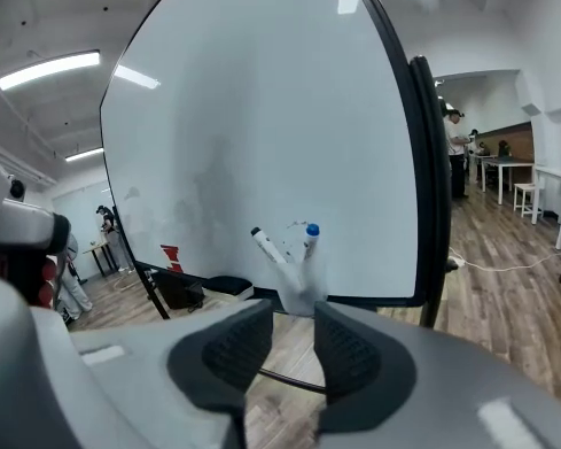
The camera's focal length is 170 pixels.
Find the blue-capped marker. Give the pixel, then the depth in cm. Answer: (310,244), 20.7 cm
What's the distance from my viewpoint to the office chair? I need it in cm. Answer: I can't spot any office chair.
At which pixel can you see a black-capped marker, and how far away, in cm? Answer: (267,246), 24.4 cm
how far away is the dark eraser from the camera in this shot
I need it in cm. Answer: 34.7 cm
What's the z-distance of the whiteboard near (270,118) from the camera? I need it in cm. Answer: 23.8 cm
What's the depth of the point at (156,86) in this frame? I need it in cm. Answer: 32.9 cm
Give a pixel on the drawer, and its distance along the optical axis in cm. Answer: No drawer in view, so I can't say.
